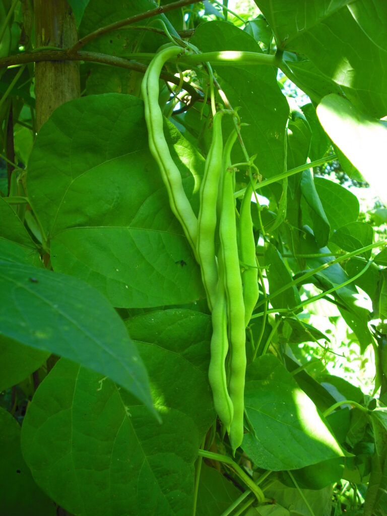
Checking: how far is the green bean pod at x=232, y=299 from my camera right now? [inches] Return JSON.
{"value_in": 15.2}
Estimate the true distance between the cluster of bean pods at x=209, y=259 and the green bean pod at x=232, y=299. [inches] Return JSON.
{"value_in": 1.1}
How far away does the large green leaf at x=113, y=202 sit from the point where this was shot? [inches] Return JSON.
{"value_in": 16.1}
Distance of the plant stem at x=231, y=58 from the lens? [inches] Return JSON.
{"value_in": 15.6}
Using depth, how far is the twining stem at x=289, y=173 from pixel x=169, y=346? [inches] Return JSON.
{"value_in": 5.2}
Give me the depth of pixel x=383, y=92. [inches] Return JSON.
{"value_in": 15.5}
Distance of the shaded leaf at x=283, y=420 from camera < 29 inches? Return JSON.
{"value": true}
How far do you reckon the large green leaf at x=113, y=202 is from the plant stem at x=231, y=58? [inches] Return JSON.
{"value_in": 4.1}
